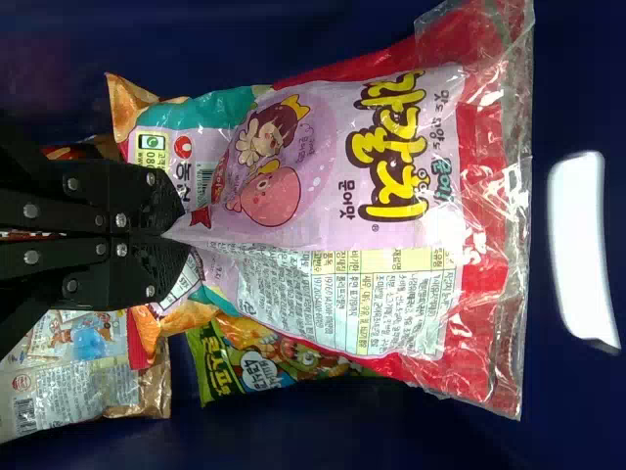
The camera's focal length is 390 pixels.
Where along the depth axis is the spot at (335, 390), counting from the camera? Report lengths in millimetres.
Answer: 255
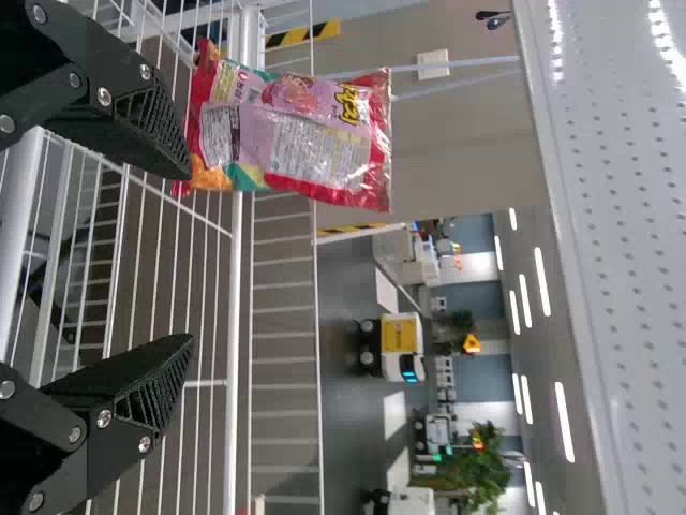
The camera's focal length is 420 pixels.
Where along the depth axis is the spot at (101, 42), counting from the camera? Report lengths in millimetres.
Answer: 113
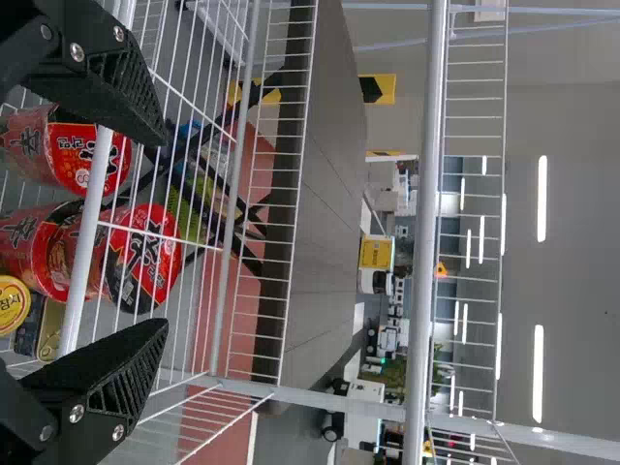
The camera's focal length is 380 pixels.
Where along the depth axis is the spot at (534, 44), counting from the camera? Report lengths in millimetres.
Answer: 1469
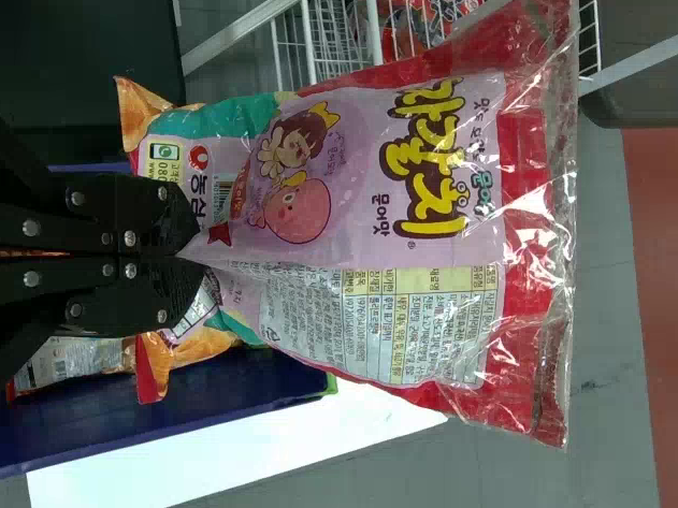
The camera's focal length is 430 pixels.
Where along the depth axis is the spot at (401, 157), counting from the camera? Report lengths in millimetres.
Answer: 140
